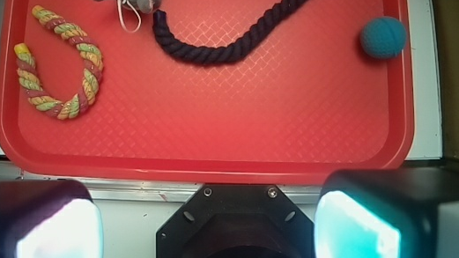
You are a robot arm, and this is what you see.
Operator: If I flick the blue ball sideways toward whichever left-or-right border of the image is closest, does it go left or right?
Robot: right
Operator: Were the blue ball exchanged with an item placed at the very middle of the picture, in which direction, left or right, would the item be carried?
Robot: right
